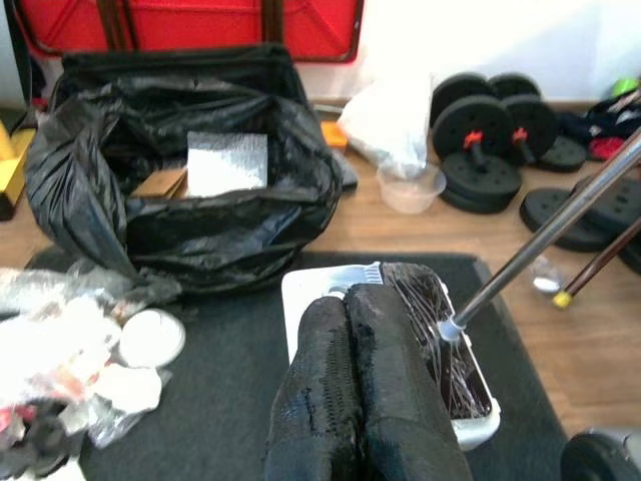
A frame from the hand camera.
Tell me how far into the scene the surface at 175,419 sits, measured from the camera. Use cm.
Roughly 59.0 centimeters.
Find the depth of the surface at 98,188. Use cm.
Roughly 61.4 centimeters.
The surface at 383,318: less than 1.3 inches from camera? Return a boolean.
False
